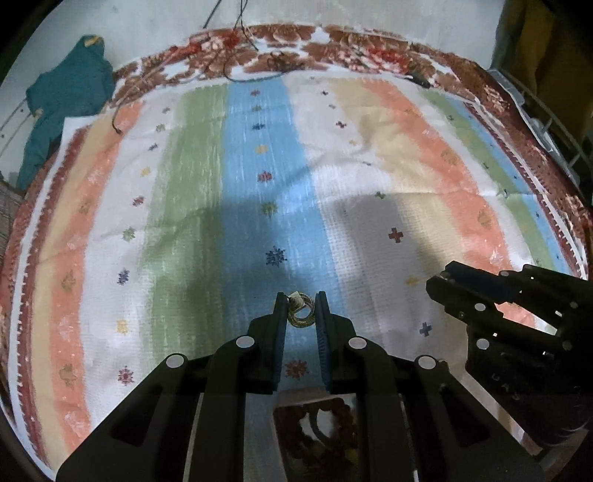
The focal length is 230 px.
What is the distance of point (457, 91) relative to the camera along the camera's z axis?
0.532m

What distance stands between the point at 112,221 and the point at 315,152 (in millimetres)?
313

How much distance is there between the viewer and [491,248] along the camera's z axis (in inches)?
10.29

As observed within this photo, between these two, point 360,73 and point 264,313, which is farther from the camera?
point 360,73

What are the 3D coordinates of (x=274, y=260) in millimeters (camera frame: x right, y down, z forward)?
(-27, 17, 238)

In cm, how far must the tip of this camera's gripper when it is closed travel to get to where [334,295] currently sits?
10.1

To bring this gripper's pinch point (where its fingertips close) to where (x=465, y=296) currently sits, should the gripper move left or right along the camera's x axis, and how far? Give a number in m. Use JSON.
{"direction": "right", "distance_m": 0.100}

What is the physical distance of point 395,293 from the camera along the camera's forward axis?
0.740 feet

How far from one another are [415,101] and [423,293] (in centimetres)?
48.2

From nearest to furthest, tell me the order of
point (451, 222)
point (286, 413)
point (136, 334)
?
point (286, 413)
point (136, 334)
point (451, 222)

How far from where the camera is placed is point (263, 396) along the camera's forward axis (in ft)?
0.573

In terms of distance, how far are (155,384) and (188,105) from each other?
0.491 m

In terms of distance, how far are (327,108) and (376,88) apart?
193 millimetres

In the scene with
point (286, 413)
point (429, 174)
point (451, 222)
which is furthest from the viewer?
point (429, 174)

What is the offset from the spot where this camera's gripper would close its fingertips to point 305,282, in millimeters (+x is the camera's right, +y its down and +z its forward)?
(6, 4, 98)

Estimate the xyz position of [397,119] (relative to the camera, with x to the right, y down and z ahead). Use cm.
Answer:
(19.2, -24.7, 37.5)

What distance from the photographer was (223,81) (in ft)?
1.375

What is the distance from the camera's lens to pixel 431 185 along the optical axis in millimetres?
297

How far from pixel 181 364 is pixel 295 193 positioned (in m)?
0.237

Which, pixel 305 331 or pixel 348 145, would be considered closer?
pixel 305 331

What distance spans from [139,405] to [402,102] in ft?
1.982

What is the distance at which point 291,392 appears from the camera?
0.180 m

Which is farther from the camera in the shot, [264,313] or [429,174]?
[429,174]

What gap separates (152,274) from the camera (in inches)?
8.45

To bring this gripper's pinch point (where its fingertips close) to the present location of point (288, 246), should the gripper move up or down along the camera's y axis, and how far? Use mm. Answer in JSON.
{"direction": "up", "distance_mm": 33}

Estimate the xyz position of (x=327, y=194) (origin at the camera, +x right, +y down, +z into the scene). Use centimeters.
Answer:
(3.3, -6.2, 27.5)

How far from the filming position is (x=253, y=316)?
209 millimetres
